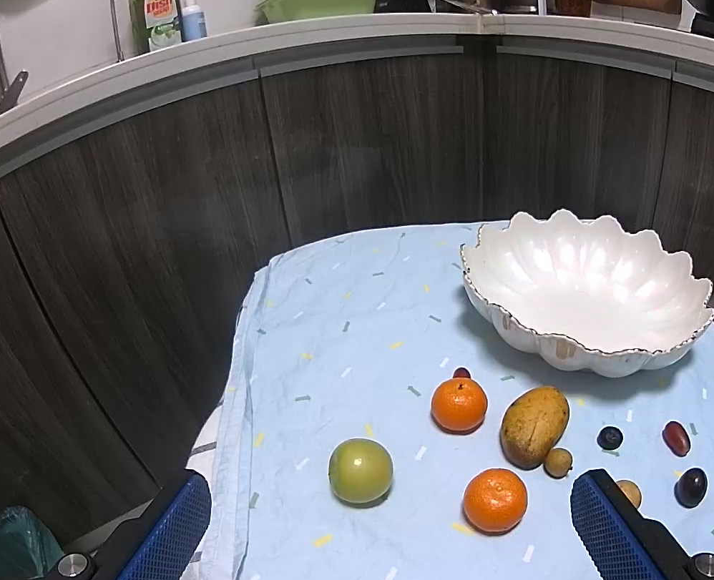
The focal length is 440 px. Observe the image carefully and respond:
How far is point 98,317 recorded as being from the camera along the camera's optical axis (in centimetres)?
56.3

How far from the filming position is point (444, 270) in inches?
22.00

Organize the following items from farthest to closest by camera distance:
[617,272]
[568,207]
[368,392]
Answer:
[568,207] > [617,272] > [368,392]

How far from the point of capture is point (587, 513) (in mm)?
85

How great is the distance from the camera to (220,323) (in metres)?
0.688

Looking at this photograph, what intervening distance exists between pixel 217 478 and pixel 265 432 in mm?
60

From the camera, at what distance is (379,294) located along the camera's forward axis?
20.77 inches

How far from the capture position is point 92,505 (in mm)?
649

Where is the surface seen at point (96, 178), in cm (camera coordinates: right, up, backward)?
(-34.2, 15.6, -49.4)

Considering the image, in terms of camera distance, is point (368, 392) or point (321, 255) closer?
point (368, 392)

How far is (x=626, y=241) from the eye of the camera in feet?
1.588

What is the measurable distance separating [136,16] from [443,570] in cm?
111.2

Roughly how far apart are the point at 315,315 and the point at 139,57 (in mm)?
400

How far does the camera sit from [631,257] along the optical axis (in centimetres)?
47.6

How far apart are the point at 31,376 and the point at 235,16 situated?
3.043 feet

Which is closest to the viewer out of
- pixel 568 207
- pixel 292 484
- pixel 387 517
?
pixel 387 517

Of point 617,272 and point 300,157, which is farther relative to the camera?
point 300,157

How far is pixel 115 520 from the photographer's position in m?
0.690

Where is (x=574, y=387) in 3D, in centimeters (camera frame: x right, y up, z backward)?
(20.0, -8.7, -36.3)

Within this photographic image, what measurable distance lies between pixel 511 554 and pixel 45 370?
0.647 meters

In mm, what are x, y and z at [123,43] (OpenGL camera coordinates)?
(-531, 572, -781)

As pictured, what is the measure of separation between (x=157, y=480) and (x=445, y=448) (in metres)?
0.642
